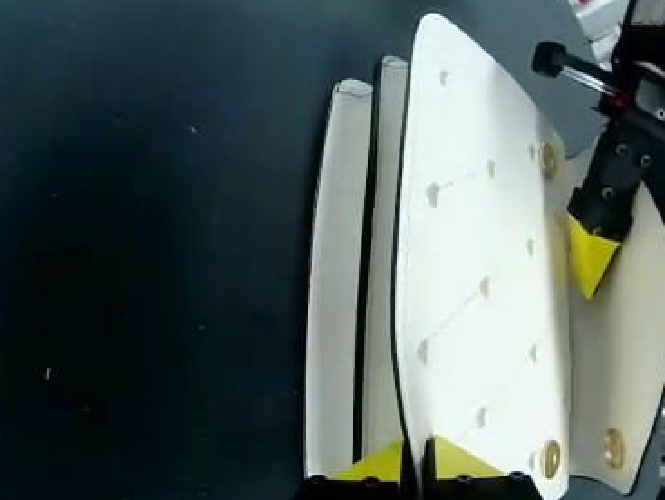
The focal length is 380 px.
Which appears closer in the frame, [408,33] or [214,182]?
[214,182]

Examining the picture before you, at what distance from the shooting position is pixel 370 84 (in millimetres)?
190

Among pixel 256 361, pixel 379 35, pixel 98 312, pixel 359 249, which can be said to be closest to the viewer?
pixel 98 312

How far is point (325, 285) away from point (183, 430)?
0.250 ft

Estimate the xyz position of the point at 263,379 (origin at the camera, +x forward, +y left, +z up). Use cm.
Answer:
(13.1, 2.6, -4.5)

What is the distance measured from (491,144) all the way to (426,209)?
53 millimetres

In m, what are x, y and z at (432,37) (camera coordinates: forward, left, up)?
(0.124, -0.032, 0.081)

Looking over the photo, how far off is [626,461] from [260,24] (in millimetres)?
272

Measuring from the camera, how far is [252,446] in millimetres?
122

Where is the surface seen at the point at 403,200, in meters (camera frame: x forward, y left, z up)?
(0.107, -0.020, 0.014)

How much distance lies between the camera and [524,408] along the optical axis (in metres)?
0.131

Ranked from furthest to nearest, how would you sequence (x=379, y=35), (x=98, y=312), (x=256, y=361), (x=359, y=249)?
(x=379, y=35) → (x=359, y=249) → (x=256, y=361) → (x=98, y=312)

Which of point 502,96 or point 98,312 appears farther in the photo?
point 502,96

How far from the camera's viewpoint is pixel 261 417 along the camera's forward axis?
12.6 cm

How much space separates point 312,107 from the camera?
0.169 metres

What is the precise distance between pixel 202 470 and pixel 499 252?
0.134 meters

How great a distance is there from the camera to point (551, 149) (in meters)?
0.176

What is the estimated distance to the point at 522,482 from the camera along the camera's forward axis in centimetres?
6.7

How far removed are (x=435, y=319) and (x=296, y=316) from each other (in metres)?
0.056

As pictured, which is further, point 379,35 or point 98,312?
point 379,35

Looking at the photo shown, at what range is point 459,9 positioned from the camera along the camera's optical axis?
25.9cm

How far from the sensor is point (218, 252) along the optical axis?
13.5cm

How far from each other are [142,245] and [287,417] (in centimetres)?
8.0
